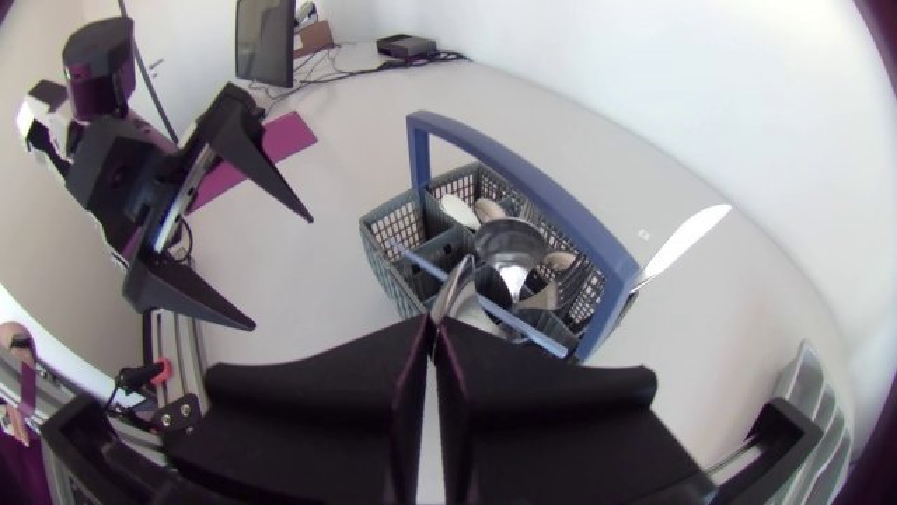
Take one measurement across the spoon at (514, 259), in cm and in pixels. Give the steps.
Real span ≈ 3.4 cm
Edge pixels: (497, 270), (545, 242)
Apparent span = sqrt((545 - 497)^2 + (270 - 242)^2) = 56 px
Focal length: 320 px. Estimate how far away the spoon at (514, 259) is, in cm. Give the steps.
Depth = focal length * real span / apparent span = 320 * 3.4 / 56 = 19.4 cm
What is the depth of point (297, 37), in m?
1.736
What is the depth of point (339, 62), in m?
1.068
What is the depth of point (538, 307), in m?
0.218
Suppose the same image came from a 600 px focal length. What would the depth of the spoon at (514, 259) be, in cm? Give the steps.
Depth = focal length * real span / apparent span = 600 * 3.4 / 56 = 36.4 cm
